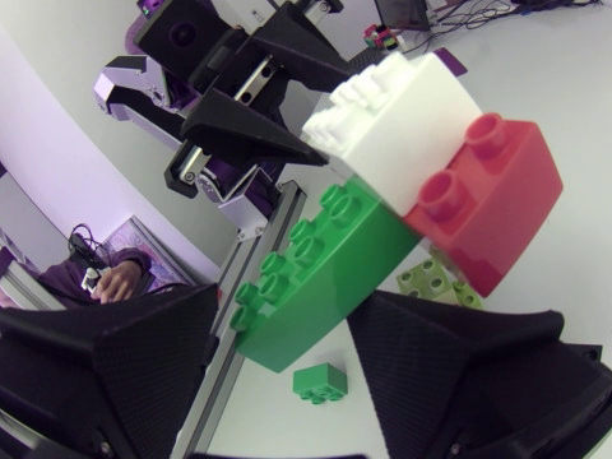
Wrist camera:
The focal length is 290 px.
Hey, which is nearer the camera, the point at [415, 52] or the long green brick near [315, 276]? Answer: the long green brick near [315, 276]
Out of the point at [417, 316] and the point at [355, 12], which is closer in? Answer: the point at [417, 316]
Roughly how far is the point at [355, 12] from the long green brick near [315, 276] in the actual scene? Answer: 76.8 in
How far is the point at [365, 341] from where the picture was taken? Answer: 4.0 in
